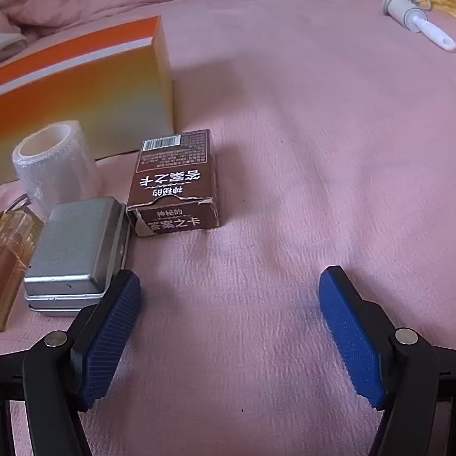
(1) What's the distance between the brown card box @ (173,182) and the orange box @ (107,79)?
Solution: Close to 0.079m.
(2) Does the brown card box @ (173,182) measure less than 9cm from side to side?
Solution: Yes.
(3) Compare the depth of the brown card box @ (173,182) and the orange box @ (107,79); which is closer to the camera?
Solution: The brown card box is nearer the lens.
